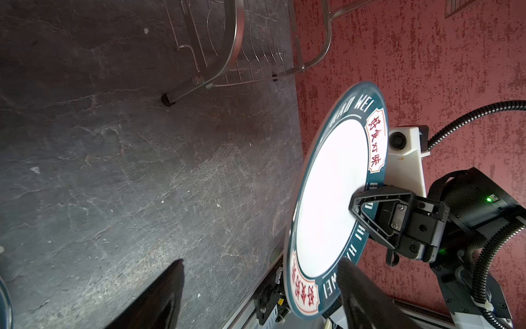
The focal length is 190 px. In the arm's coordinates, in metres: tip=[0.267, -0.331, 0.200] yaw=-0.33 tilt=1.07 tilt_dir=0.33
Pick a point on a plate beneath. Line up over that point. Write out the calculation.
Plate beneath: at (344, 167)
Spot straight below the gripper: (119, 223)
Gap right in the picture ≈ 0.102 m
Gap up in the picture ≈ 0.054 m
Picture right, in the arm's axes = (cos(yaw), sin(yaw)) = (cos(-0.33), sin(-0.33)) = (0.946, -0.324)
Picture up, in the arm's axes = (-sin(yaw), cos(yaw)) = (0.324, 0.946)
Move = gap right · picture right + gap up · picture up = 0.102 · (0.946, -0.324) + 0.054 · (0.324, 0.946) = (0.114, 0.018) m
New position = tip + move = (0.267, -0.331) + (0.114, 0.018) = (0.381, -0.313) m
Length of the move = √(0.114² + 0.018²) = 0.115 m
Lined up already (within 0.02 m)? 0.115 ≥ 0.02, so no
